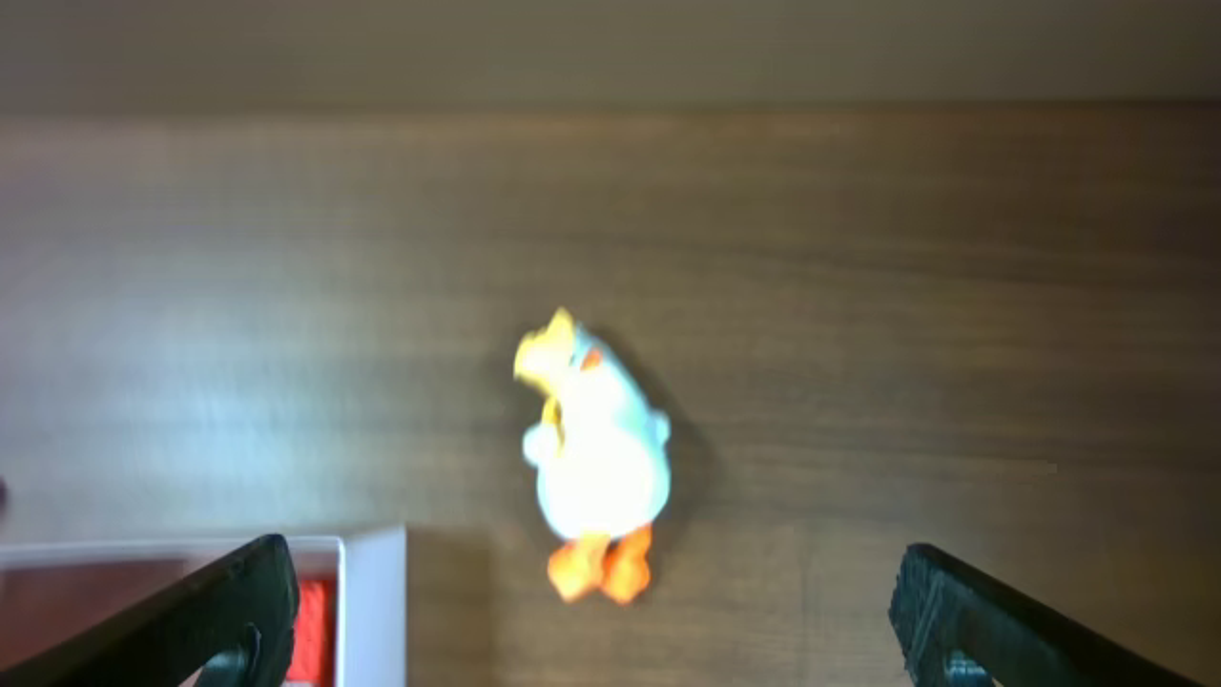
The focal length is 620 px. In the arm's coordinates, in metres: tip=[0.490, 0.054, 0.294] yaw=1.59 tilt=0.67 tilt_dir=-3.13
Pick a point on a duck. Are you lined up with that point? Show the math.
Duck: at (596, 439)
Going straight down, the gripper lands at: (604, 514)
Gap right in the image ≈ -0.004 m
Gap up in the image ≈ 0.040 m
Image right, in the arm's axes = (cos(yaw), sin(yaw)) = (cos(1.59), sin(1.59)) = (-0.019, 1.000)
Image up, in the arm's axes = (-sin(yaw), cos(yaw)) = (-1.000, -0.019)
Move = gap right × image right + gap up × image up = -0.004 × (-0.019, 1.000) + 0.040 × (-1.000, -0.019) = (-0.040, -0.005) m
Target = tip + move = (0.490, 0.054) + (-0.040, -0.005) = (0.450, 0.049) m
Distance to move = √((-0.040)² + (-0.005)²) = 0.040 m
Lined up (within 0.02 m)? 0.040 ≥ 0.02, so no
